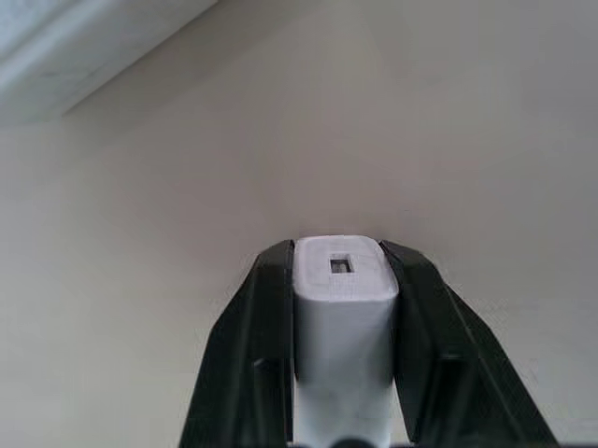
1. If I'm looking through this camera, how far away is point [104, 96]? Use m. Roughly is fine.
0.09 m.
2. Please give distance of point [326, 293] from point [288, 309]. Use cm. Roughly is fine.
1 cm.
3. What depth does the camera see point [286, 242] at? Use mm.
96 mm.
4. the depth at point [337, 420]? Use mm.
80 mm.
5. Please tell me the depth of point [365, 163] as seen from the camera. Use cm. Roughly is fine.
10 cm.
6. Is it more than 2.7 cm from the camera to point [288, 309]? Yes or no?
Yes.
